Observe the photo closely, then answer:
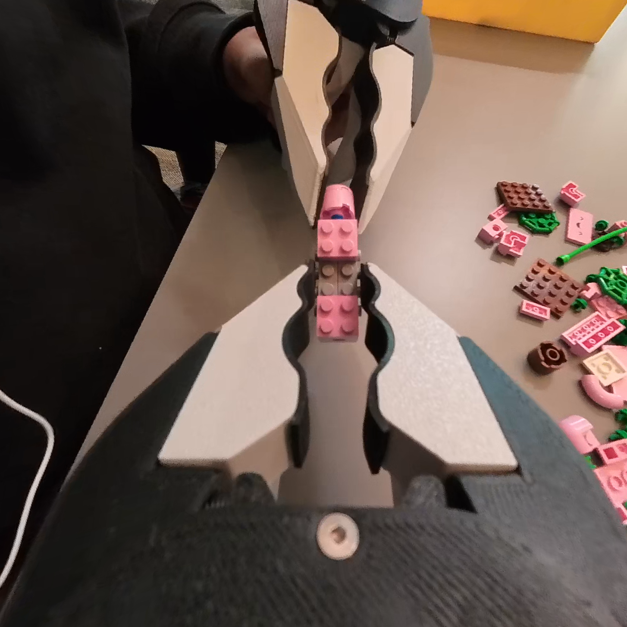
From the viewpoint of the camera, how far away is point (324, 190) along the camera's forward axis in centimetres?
15.1

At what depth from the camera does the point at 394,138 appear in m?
0.159

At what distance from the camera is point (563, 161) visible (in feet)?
0.879

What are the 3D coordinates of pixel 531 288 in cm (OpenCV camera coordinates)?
(13.8, -1.6, 20.8)

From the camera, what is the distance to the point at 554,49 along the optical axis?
1.152 ft

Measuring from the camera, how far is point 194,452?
68 millimetres

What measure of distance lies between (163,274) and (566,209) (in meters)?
0.291

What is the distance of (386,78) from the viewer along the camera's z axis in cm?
16.2

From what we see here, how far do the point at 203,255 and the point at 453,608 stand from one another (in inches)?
8.31

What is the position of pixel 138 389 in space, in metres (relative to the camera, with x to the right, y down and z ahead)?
(-0.087, 0.038, 0.184)

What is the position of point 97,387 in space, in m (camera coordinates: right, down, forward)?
(-0.110, 0.038, 0.191)

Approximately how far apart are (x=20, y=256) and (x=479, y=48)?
0.446m

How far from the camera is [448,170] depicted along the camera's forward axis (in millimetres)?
261

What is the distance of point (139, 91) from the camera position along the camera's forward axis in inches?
10.26

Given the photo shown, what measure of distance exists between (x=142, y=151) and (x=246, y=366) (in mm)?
240

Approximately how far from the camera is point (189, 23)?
0.756 ft
